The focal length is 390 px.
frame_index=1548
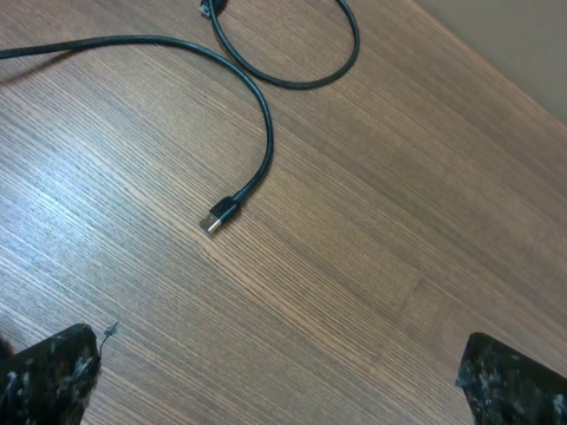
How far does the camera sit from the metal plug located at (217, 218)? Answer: Depth: 0.285 m.
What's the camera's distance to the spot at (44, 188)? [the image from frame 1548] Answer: 0.265 m or so.
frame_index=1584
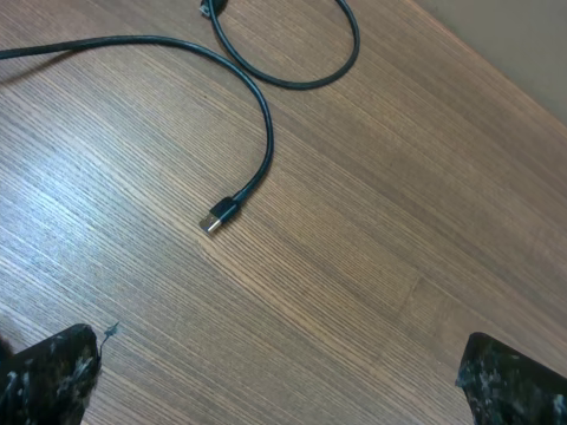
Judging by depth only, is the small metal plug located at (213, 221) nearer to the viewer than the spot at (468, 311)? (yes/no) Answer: yes
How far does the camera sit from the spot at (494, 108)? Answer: 0.422 m, roughly.
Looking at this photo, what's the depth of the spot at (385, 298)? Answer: 0.312 m from the camera.
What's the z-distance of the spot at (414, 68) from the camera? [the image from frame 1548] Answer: Maybe 0.406 m.
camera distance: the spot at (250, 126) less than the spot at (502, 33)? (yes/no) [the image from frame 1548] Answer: yes
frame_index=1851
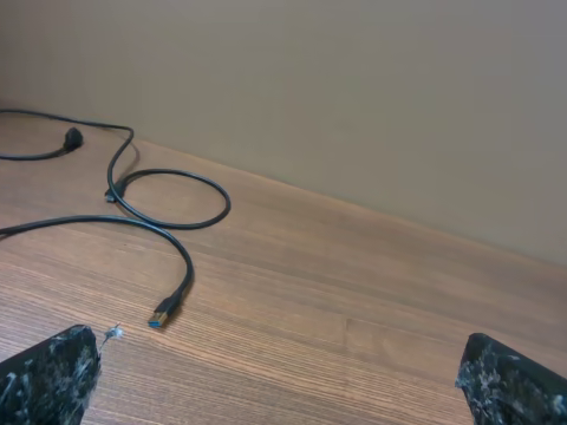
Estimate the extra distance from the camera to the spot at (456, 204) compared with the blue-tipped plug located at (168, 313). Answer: That's about 0.302 m.
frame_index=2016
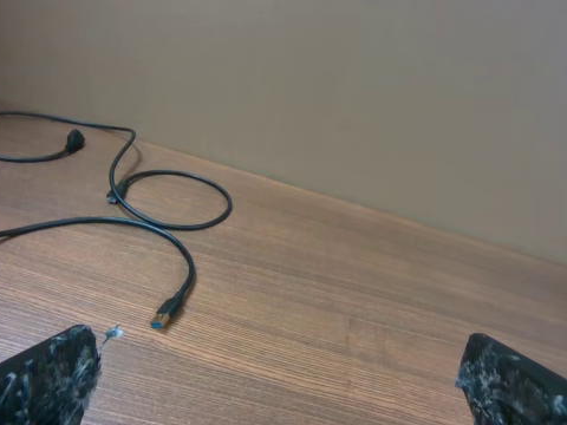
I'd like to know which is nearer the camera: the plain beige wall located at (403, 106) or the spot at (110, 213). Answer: That's the spot at (110, 213).
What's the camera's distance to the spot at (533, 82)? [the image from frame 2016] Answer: Around 0.526 m.
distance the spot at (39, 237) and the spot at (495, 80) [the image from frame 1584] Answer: About 0.477 m apart.
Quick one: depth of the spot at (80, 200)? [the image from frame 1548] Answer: Roughly 0.270 m.
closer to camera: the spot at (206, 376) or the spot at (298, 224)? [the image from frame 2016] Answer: The spot at (206, 376), it seems.
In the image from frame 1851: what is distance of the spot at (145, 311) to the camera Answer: Estimated at 0.327 m.
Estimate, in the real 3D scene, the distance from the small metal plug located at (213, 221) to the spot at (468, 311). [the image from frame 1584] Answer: 0.232 m or so.
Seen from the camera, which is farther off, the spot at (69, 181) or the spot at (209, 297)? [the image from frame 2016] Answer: The spot at (69, 181) sits farther back.
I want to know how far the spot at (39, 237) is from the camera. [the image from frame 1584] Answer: The spot at (39, 237) sits about 0.255 m away.
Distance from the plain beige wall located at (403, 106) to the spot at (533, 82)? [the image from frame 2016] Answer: Straight line: 0.176 m.
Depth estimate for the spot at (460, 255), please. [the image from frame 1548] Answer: Maybe 0.347 m.
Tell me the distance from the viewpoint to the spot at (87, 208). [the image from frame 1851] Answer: 0.434 m or so.
